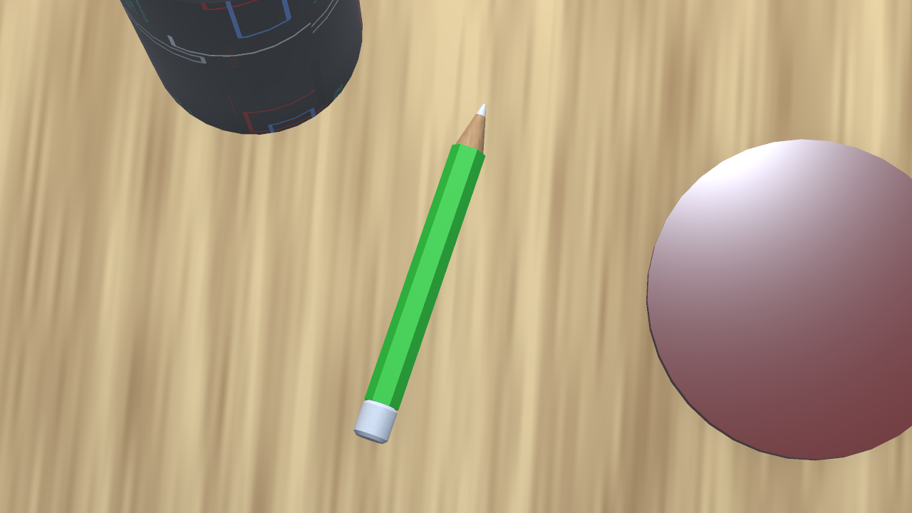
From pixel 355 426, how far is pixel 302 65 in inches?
4.02

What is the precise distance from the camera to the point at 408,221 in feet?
1.909

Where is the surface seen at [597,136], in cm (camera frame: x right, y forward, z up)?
(4.0, 58.7, 3.4)

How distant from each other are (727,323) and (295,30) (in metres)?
0.153

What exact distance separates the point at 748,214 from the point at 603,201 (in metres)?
0.041

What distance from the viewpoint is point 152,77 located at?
23.21 inches

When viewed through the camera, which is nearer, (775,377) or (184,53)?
(184,53)

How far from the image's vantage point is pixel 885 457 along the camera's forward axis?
0.570 metres

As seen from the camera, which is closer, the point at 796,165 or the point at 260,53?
the point at 260,53

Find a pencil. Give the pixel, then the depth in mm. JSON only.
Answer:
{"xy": [422, 283], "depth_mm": 569}

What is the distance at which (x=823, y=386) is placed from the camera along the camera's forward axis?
569 millimetres

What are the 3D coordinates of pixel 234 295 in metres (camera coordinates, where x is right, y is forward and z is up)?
(-0.062, 0.578, -0.011)

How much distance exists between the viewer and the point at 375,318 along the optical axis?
0.577 meters

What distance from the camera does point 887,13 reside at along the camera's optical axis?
23.37 inches

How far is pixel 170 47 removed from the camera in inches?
19.96

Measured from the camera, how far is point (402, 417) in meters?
0.571

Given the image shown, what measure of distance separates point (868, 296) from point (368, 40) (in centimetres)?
15.9
